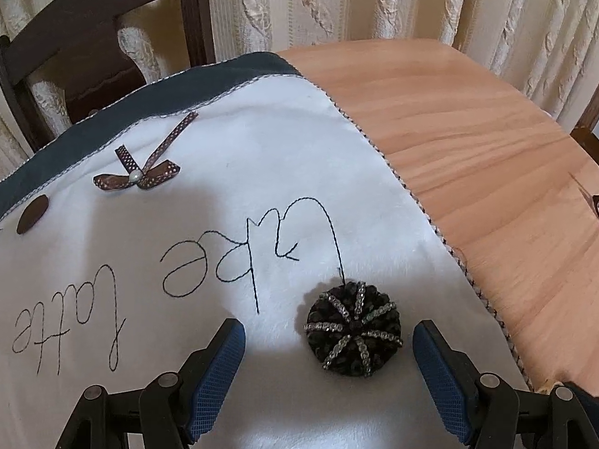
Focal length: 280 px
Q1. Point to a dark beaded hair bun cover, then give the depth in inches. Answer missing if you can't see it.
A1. column 354, row 329, 4 in

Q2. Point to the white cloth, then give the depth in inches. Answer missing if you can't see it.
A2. column 258, row 175, 7 in

